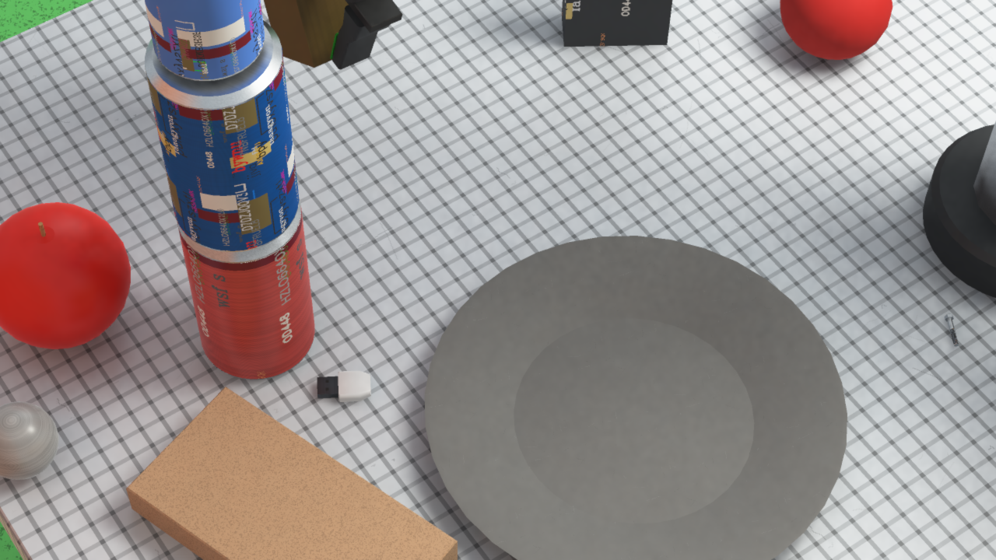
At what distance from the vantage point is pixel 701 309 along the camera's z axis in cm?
113.0

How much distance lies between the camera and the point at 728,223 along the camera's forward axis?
3.866 feet

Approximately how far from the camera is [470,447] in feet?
3.508

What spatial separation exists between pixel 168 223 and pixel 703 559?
1.270ft

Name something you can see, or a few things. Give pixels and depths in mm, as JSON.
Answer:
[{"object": "USB stick", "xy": [345, 386], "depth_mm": 1098}, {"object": "ball", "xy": [26, 440], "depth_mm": 1039}]

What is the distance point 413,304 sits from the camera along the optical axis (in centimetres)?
114.0

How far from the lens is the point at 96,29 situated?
1.265 metres

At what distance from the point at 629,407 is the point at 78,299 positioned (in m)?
0.314

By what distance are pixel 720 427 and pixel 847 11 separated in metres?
0.293

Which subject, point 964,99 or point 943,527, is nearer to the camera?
point 943,527

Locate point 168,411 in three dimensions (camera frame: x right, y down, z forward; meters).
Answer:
(-0.187, 0.074, 1.095)

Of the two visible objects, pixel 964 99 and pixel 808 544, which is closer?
pixel 808 544

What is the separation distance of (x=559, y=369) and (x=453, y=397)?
0.066 meters

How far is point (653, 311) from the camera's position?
113.3cm

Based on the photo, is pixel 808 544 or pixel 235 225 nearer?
pixel 235 225

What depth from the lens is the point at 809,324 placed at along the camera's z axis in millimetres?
1114

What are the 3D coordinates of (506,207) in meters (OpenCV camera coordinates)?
(0.005, -0.045, 1.184)

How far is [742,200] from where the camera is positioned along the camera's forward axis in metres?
1.189
